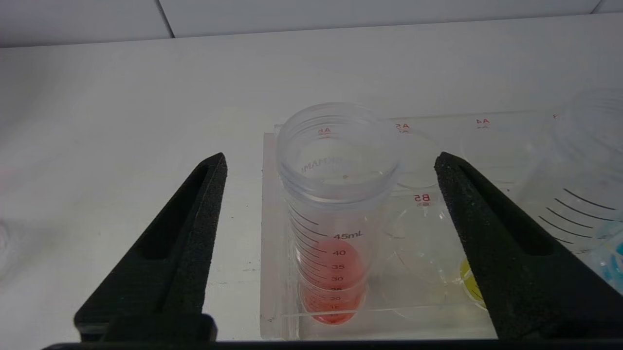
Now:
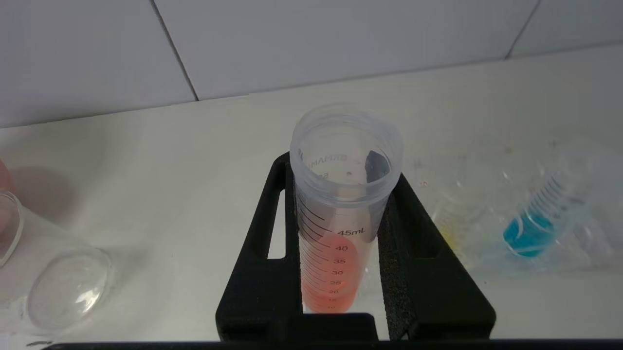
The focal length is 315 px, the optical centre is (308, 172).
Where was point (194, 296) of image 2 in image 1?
hidden
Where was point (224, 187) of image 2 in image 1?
[186, 149]
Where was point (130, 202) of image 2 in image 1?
[57, 158]
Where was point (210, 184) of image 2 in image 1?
[168, 144]
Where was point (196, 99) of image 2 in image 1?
[172, 36]
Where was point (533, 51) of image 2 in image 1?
out of view
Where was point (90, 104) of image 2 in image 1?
[29, 28]
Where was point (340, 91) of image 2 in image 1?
[360, 40]
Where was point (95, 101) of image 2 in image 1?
[35, 24]
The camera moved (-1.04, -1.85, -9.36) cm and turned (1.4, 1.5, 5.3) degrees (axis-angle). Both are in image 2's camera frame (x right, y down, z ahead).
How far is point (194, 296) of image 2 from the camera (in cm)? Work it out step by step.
Same point in image 1: hidden, so can't triangulate
Estimated depth ≈ 26.8 cm
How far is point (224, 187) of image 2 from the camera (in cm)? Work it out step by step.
Same point in image 1: (186, 149)
Lens distortion: small
Without the rotation = (186, 149) rotated by (-1.4, -1.5, -5.3) degrees = (175, 168)
Shift in x = 175 − 224 = -49 px
Pixels from centre = 175 − 308 = -133 px
Depth = (focal length × move right − pixels from centre × move ahead) / shift = (315 × (-1.04) − (-133) × (-9.36)) / (-49) = (-327.6 − 1244.88) / (-49) = -1572.48 / (-49) = 32.1 cm
